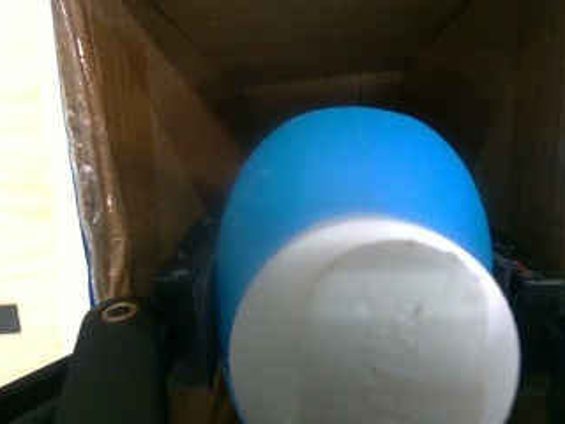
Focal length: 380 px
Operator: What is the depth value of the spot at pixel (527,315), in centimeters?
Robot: About 6.7cm from the camera.
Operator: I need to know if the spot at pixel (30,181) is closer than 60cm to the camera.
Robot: yes
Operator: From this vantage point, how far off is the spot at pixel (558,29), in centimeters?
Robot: Looks like 7.5cm.
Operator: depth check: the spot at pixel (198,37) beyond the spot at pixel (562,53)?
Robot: yes
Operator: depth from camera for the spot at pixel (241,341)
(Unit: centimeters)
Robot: Looks like 6.0cm.
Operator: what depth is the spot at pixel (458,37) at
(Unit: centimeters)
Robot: It's about 12.9cm away.
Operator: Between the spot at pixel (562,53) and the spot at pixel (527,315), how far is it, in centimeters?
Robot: I'd say 5.2cm.
